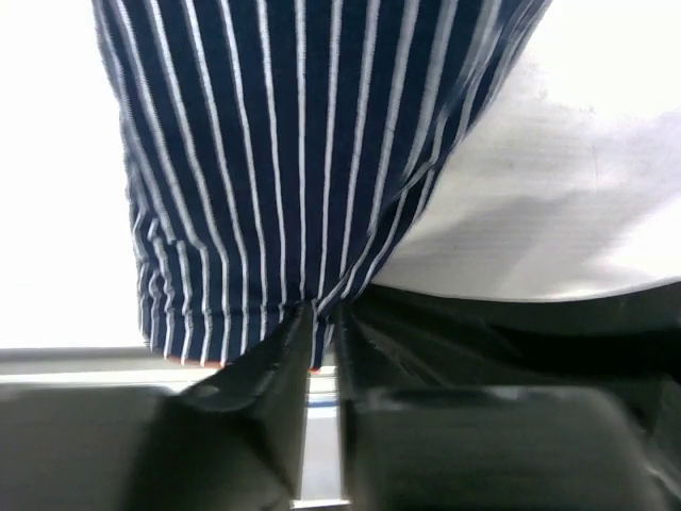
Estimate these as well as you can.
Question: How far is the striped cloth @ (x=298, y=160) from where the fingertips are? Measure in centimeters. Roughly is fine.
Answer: 6 centimeters

